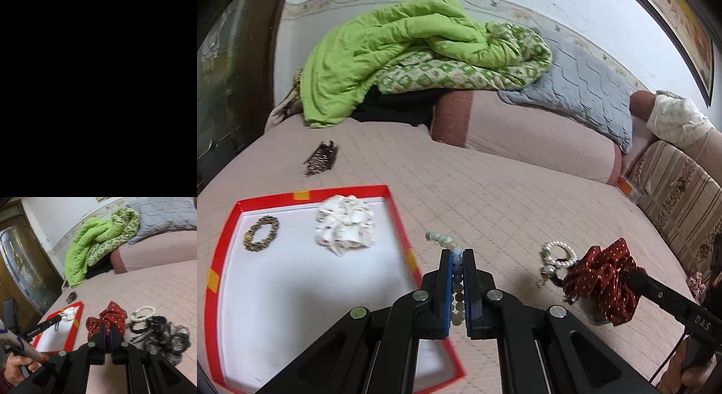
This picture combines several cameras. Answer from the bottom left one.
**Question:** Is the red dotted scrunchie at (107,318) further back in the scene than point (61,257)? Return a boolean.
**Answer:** False

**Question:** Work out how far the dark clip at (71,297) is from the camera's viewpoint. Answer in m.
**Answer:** Roughly 0.57 m

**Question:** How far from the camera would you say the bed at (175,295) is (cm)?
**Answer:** Roughly 22 cm

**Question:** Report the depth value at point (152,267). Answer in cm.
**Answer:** Roughly 48 cm

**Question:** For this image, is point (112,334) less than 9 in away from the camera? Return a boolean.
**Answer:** True

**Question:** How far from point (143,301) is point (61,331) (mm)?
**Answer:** Roughly 341 mm

